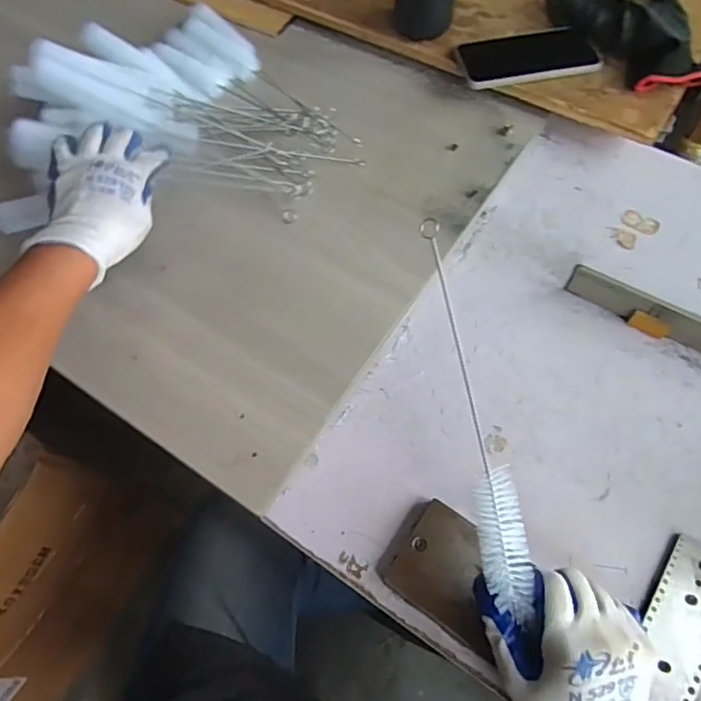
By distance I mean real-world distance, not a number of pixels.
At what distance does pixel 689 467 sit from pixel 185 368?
46.6cm

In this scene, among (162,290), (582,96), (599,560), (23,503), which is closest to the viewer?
(599,560)

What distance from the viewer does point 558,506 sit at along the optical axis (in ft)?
1.542

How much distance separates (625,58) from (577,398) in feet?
1.399

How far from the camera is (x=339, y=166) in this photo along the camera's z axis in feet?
2.037

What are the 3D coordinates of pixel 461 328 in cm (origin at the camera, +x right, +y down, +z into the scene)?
(11.1, -2.2, 54.8)

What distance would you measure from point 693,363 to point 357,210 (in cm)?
36.7

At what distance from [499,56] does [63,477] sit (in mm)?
795

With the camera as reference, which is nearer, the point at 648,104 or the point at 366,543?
the point at 366,543

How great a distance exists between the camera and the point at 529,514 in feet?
1.548

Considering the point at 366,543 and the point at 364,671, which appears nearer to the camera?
the point at 366,543

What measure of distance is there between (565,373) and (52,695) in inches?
40.64

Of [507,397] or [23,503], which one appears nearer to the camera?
[507,397]

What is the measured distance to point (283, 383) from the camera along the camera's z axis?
522 mm

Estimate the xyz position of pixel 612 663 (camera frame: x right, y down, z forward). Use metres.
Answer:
(0.160, 0.191, 0.334)

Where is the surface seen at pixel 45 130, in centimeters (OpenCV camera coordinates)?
(-33.1, -23.9, 59.6)

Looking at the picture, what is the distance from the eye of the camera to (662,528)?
17.99 inches

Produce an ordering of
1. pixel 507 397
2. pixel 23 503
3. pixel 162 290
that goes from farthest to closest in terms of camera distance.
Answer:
pixel 23 503, pixel 162 290, pixel 507 397

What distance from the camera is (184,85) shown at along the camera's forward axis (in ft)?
2.146

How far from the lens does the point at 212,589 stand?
0.511 m

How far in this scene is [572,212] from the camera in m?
0.612

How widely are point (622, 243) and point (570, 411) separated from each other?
0.700ft

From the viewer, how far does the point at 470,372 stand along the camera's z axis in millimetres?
527
